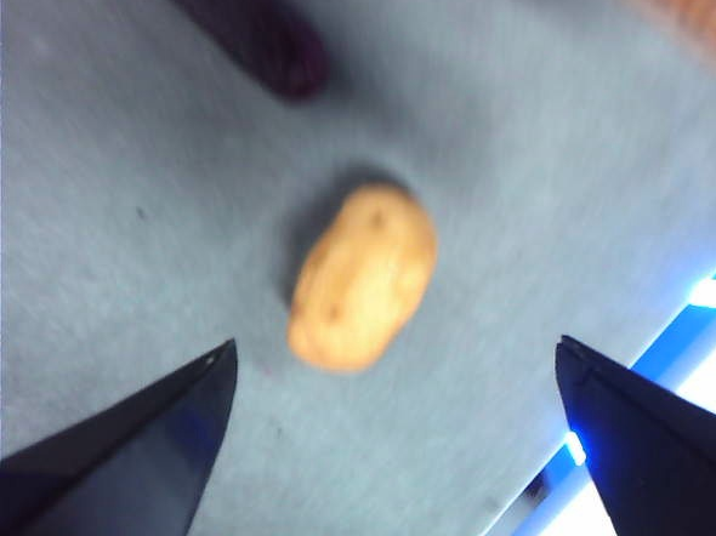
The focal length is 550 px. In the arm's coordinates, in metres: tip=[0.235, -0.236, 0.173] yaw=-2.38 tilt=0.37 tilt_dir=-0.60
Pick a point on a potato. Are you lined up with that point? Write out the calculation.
Potato: at (362, 277)
Spot straight below the gripper: (419, 304)
Offset right in the image ≈ -0.024 m
Offset up in the image ≈ 0.014 m
Image right, in the arm's axes = (cos(yaw), sin(yaw)) = (cos(-2.38), sin(-2.38)) = (-0.724, -0.690)
Image up, in the arm's axes = (-sin(yaw), cos(yaw)) = (0.690, -0.724)
Move = offset right × image right + offset up × image up = -0.024 × (-0.724, -0.690) + 0.014 × (0.690, -0.724) = (0.027, 0.006) m
Goal = tip + move = (0.235, -0.236) + (0.027, 0.006) = (0.262, -0.230) m
Distance to move = √(0.027² + 0.006²) = 0.028 m
Lined up (within 0.02 m)? 0.028 ≥ 0.02, so no
